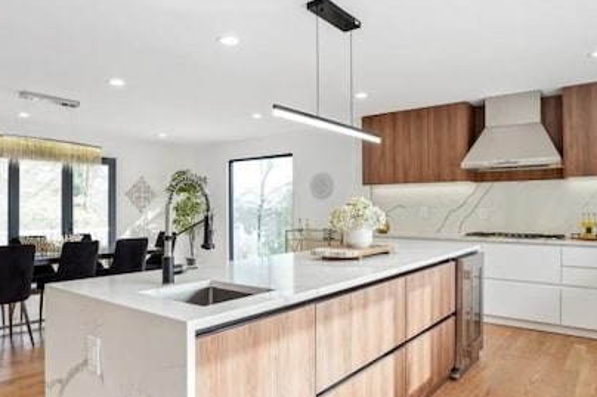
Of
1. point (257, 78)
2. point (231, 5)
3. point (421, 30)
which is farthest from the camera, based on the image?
point (257, 78)

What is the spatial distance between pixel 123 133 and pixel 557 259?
19.3 feet

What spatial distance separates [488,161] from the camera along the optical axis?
4725mm

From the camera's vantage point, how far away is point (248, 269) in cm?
232

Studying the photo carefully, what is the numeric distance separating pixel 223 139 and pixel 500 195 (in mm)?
4389

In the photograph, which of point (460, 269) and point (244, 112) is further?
point (244, 112)

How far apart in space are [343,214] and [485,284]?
247 centimetres

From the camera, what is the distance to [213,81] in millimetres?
4012

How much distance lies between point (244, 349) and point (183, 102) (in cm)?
381

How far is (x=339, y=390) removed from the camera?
1.96 metres

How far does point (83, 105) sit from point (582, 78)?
4.95 metres

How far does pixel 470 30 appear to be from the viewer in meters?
2.96

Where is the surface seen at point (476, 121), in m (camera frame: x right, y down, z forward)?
(2.00, -0.87, 5.21)

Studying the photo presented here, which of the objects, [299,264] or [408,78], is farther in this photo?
[408,78]

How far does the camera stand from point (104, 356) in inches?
59.1

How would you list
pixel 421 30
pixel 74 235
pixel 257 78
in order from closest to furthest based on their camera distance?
1. pixel 421 30
2. pixel 257 78
3. pixel 74 235

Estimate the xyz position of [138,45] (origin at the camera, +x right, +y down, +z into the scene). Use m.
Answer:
(-1.12, -1.07, 3.06)

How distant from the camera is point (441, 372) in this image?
3.06 metres

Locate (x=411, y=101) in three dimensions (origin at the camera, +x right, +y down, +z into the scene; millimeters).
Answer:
(1200, -1047, 4899)

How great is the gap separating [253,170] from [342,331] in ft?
19.6

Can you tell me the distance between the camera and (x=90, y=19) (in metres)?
2.62

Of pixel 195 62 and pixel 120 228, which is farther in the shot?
pixel 120 228

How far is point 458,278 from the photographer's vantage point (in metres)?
3.30
